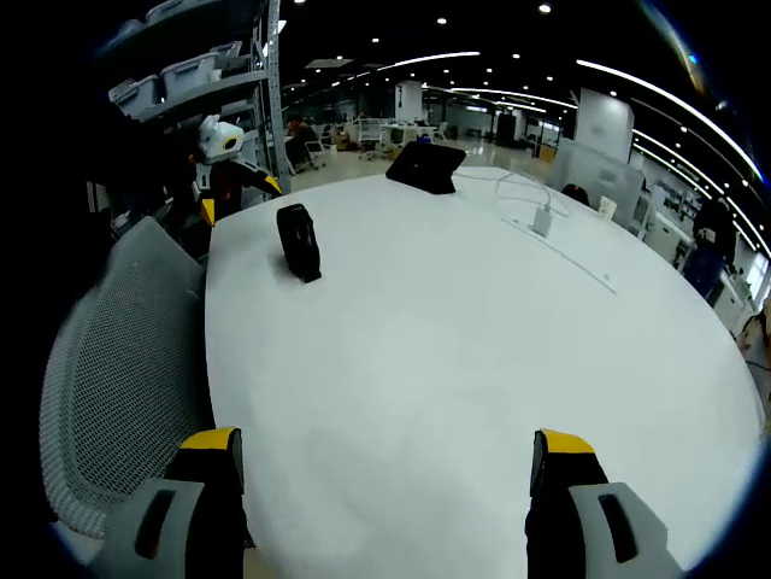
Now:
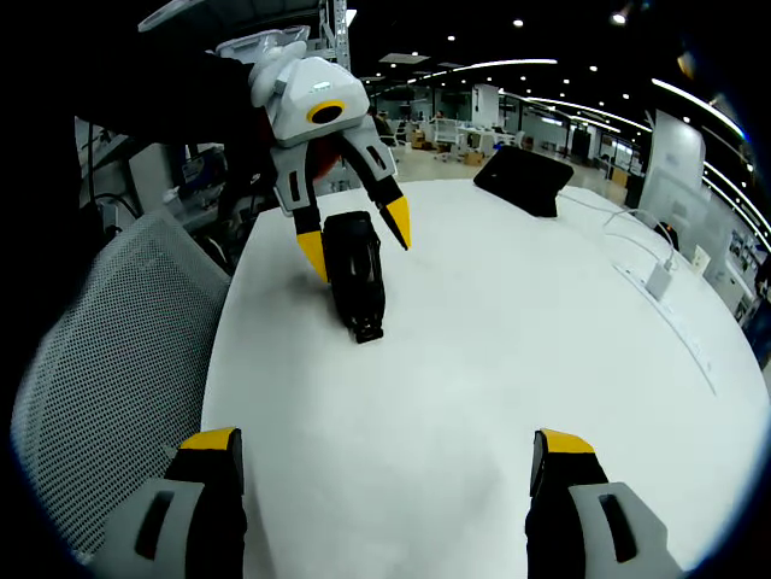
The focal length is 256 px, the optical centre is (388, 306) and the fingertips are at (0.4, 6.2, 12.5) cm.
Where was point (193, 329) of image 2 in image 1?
[183, 320]
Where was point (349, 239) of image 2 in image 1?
[297, 219]
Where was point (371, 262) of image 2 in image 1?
[309, 232]
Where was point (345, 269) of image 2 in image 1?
[293, 236]
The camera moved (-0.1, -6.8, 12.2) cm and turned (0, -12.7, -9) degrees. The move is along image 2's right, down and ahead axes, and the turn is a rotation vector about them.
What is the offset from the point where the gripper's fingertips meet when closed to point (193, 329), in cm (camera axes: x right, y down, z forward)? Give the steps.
Match in image 1: (183, 320)
Lens distortion: too large to triangulate
Depth ≈ 23.7 cm
Right of the camera ≈ -23.0 cm
Down from the camera ≈ 2.8 cm
Offset = (right, down, depth) - fingertips = (-23.0, 2.8, 23.7) - (0.4, 6.2, 12.5) = (-23.4, -3.4, 11.2) cm
Between the fingers? no
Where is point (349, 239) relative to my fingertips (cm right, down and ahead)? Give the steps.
Match in image 1: (297, 219)
Lens distortion: too large to triangulate
Depth ≈ 20.9 cm
Right of the camera = (x - centre x) × depth / focal length = (349 - 388) × 20.9 / 256 = -3.2 cm
Down from the camera = (y - centre y) × depth / focal length = (239 - 306) × 20.9 / 256 = -5.5 cm
Offset = (right, down, depth) - fingertips = (-3.2, -5.5, 20.9) - (0.4, 6.2, 12.5) = (-3.6, -11.7, 8.4) cm
Between the fingers? no
